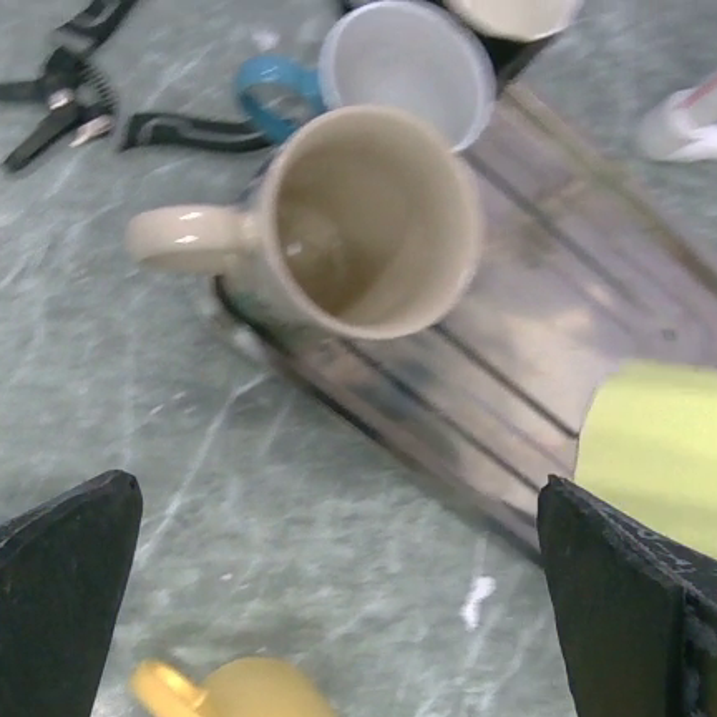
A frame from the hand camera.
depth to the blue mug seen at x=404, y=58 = 14 in.
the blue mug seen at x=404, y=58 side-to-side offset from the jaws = Right: 1 in.
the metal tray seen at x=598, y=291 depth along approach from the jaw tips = 11 in.
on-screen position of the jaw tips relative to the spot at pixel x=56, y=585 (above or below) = Above.
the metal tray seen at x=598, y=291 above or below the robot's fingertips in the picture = Above.
